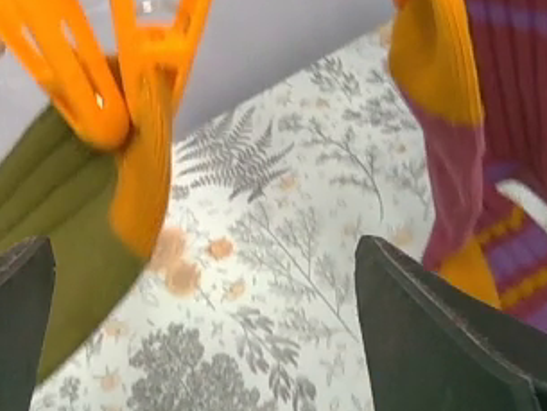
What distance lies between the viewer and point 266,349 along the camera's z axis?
1.668 ft

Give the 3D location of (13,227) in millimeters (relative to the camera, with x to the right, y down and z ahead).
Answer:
(-79, 7, 209)

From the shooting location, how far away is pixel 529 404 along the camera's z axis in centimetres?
7.3

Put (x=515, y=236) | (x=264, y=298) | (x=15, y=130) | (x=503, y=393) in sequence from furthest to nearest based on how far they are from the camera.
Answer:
(x=15, y=130)
(x=264, y=298)
(x=515, y=236)
(x=503, y=393)

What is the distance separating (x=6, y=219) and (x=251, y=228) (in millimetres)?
379

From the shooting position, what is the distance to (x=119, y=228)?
188mm

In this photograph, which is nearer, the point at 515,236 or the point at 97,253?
the point at 97,253

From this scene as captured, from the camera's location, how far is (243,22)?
2.200 ft

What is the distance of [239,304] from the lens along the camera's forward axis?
54.0cm

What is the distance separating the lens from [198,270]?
57.3cm

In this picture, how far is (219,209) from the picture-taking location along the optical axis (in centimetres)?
60.8

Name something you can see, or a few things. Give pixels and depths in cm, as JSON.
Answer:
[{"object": "orange clip", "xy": [155, 58], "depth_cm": 17.5}]

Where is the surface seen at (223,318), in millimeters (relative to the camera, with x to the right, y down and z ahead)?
(-39, 84, 535)

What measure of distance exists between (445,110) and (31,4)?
0.415ft

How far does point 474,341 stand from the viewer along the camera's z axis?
0.304 feet

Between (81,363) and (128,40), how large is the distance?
42.7 cm

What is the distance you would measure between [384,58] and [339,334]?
288 mm

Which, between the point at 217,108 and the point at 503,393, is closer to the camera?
the point at 503,393
